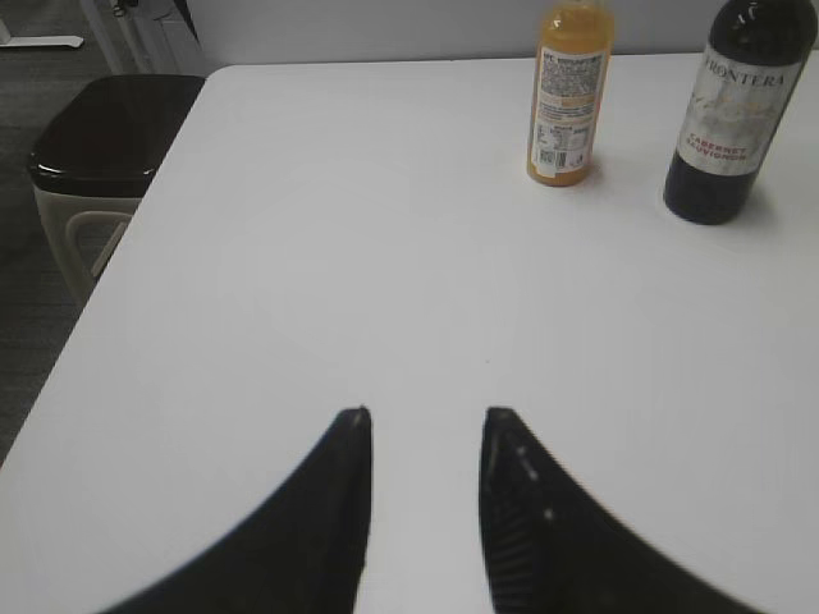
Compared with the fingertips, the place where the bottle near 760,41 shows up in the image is higher.
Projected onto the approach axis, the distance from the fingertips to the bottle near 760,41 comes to 27 centimetres.
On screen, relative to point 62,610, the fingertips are higher.
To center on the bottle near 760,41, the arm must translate right.
